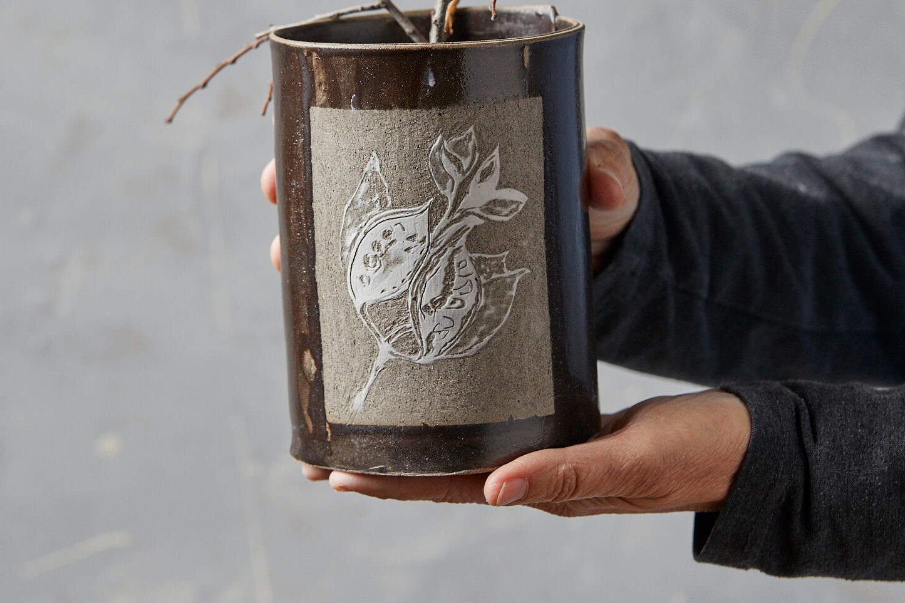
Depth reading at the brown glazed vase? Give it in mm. 757 millimetres.
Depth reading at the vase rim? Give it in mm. 851 millimetres.
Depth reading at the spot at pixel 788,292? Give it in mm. 990 millimetres.
